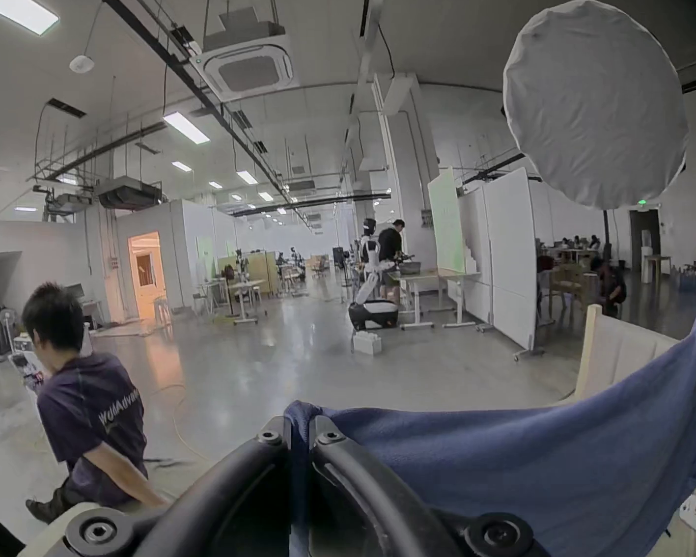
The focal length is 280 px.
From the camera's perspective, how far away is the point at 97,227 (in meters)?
4.917

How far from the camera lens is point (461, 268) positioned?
3.644m

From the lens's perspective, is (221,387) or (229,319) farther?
(229,319)

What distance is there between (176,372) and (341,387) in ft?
6.576

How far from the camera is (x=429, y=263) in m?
5.532

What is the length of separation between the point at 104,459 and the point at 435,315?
170.12 inches

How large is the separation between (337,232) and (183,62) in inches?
204.64

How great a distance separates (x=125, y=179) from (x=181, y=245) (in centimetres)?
212.7

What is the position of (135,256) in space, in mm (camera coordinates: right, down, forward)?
(-5411, -675, 5784)

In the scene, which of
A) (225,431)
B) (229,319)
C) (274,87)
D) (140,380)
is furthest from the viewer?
(229,319)

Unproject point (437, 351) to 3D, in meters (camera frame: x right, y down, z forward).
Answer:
(0.988, 0.770, 2.901)

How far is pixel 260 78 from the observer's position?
2559 mm

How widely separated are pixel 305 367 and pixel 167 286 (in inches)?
200.90

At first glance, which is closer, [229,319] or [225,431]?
[225,431]

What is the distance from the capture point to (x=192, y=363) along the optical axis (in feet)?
9.941

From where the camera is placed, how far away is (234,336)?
13.602 feet

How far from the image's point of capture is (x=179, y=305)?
5955 millimetres

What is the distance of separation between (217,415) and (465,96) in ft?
27.158

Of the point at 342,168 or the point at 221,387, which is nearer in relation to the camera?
the point at 221,387

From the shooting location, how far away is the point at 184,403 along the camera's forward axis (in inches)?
80.28

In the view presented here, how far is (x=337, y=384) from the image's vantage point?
2.386 m

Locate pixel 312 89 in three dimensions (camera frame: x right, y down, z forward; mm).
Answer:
(-613, -4236, 5346)

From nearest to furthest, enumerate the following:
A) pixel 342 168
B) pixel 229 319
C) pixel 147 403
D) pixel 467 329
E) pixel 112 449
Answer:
pixel 112 449 < pixel 147 403 < pixel 467 329 < pixel 229 319 < pixel 342 168
